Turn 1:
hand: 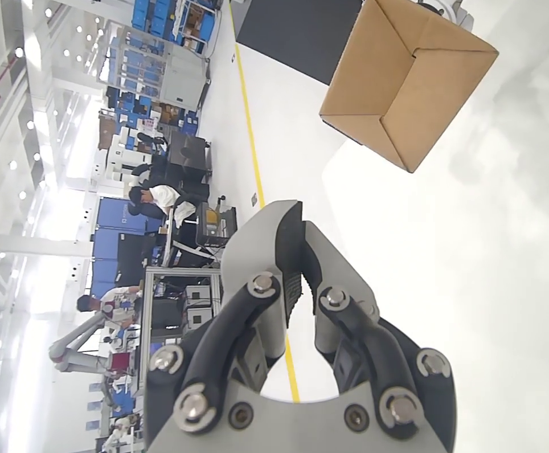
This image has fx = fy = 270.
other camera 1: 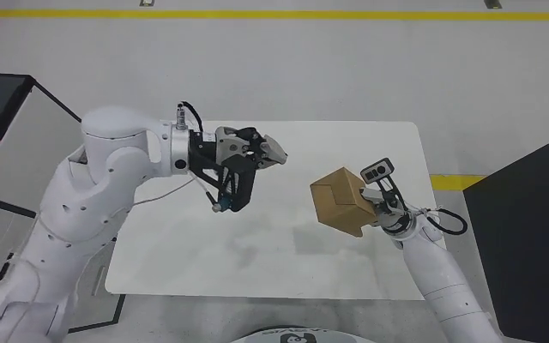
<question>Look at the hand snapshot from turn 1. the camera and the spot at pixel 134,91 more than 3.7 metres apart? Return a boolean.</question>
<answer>true</answer>
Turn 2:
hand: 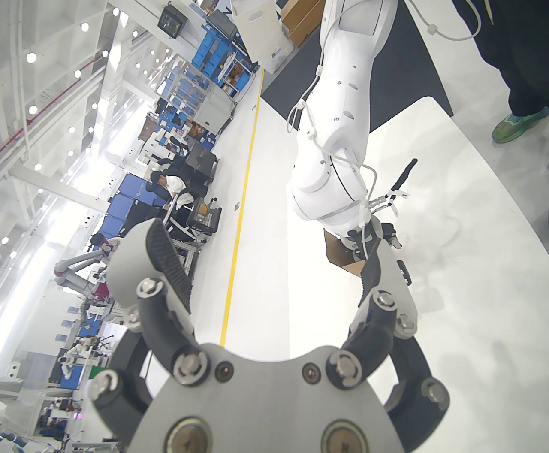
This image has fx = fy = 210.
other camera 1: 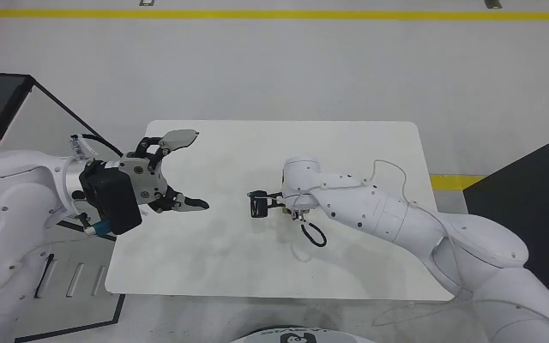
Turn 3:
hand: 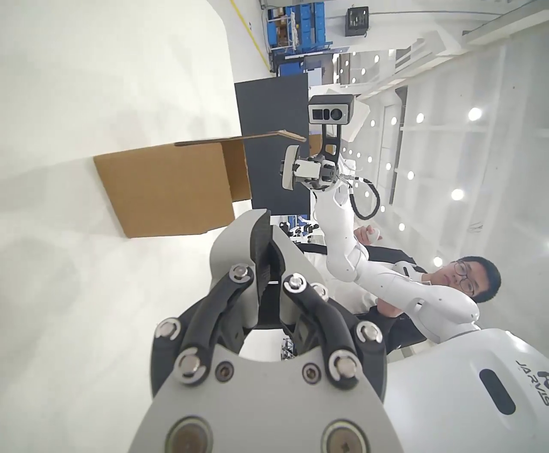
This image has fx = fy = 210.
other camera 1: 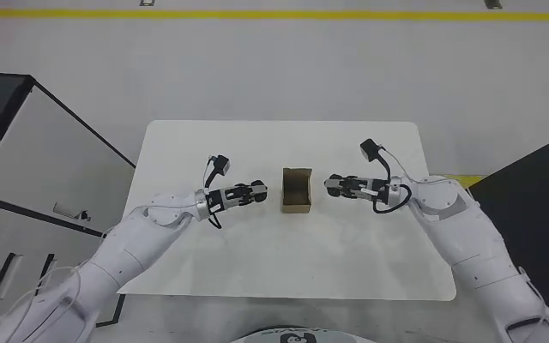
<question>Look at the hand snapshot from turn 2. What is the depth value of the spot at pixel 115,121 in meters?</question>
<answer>about 6.07 metres</answer>
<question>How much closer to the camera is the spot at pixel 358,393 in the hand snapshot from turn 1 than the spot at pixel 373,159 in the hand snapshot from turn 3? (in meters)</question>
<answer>7.12 metres</answer>
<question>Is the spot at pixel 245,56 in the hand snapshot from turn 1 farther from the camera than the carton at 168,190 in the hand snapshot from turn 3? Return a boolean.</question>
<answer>true</answer>
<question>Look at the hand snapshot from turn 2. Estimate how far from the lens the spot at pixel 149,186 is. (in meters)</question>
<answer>about 4.01 metres</answer>
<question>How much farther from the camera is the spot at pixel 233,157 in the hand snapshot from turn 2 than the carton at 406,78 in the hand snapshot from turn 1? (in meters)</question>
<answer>3.92 metres</answer>
